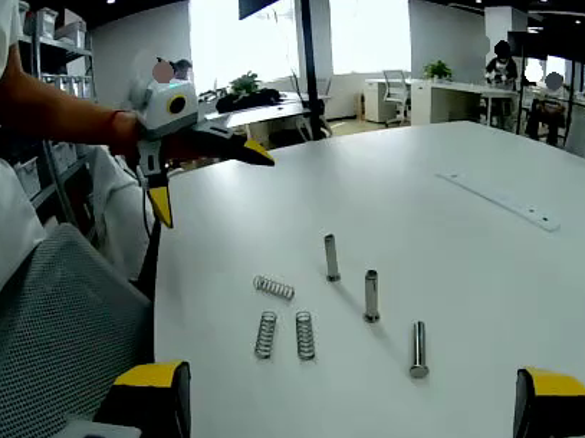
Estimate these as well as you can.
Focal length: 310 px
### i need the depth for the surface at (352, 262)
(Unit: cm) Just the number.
38.2

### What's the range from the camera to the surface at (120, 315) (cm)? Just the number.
31.6

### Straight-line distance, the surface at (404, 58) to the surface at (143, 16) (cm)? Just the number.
446.6

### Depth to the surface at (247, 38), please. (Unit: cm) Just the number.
396.4

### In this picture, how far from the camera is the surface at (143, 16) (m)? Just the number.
3.369

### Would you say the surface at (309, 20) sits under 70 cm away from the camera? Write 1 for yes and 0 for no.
0

